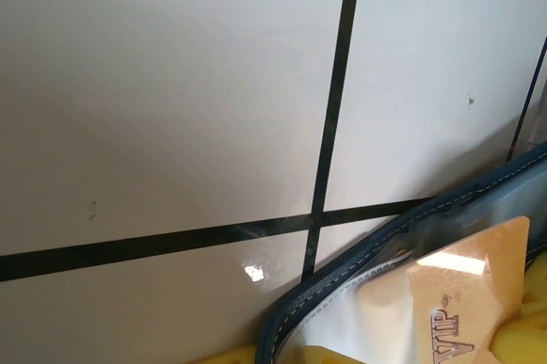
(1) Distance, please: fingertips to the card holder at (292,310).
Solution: The fingertips are 15 mm from the card holder at (292,310).
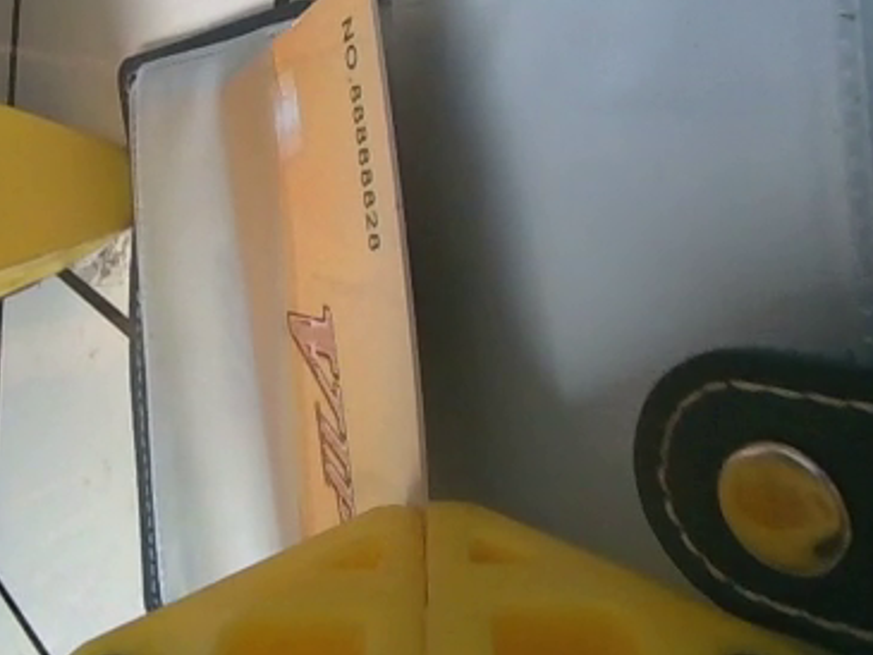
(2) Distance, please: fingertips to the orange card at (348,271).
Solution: The fingertips are 30 mm from the orange card at (348,271).
